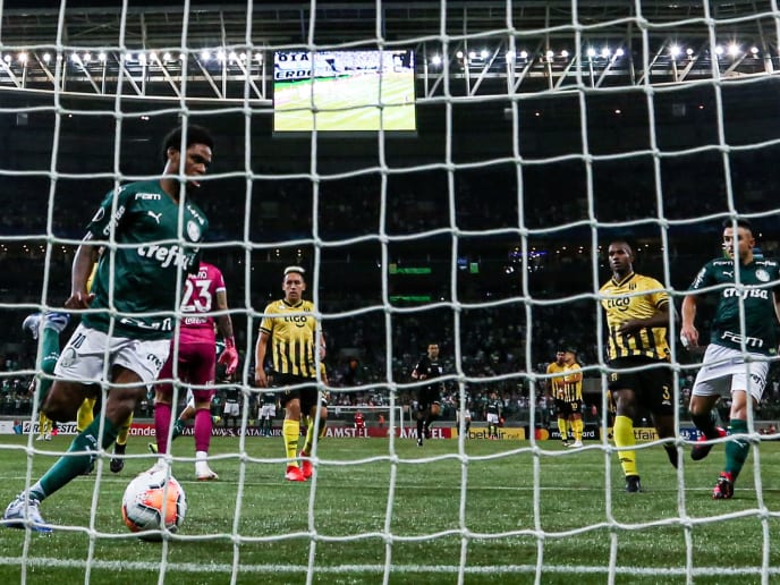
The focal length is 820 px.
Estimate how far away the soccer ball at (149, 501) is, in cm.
379.1
